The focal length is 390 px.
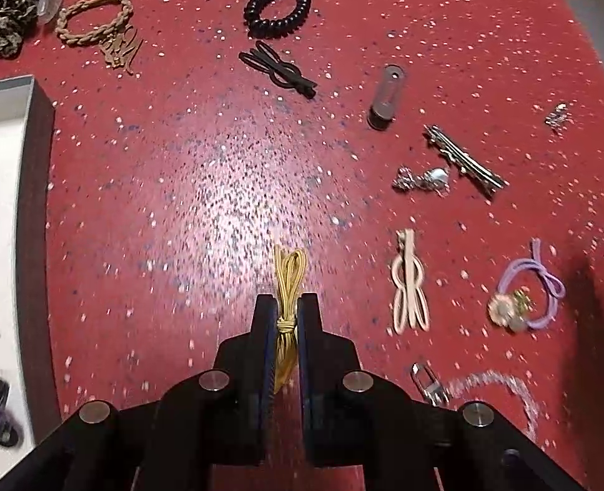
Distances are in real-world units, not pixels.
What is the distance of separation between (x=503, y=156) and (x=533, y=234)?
5.9cm

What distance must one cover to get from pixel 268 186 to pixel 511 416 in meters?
0.205

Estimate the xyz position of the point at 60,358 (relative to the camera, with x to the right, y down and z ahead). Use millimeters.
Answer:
(-122, 61, 165)

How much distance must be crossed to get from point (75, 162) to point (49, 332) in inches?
3.75

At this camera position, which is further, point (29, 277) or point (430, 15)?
point (430, 15)

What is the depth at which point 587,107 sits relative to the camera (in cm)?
28.4

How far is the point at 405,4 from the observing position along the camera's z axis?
0.865ft

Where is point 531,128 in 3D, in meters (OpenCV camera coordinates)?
(0.183, -0.087, 0.256)

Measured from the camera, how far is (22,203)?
0.497ft

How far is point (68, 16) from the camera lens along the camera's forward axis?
0.677 feet

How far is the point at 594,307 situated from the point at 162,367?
0.295m

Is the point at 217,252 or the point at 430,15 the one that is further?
the point at 430,15

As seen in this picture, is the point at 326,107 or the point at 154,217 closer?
the point at 154,217

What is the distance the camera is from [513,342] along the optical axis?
0.212 metres

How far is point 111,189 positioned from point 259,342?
14.6 cm

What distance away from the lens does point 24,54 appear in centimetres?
19.6

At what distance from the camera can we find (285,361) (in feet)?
0.429

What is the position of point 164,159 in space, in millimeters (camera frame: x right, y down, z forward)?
(-75, -46, 198)

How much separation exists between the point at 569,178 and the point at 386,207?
17.3 centimetres

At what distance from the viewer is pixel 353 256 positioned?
205mm

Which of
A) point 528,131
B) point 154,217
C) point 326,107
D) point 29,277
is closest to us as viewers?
point 29,277

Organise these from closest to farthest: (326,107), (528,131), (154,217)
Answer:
(154,217)
(326,107)
(528,131)

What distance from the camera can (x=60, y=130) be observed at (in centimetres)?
19.0
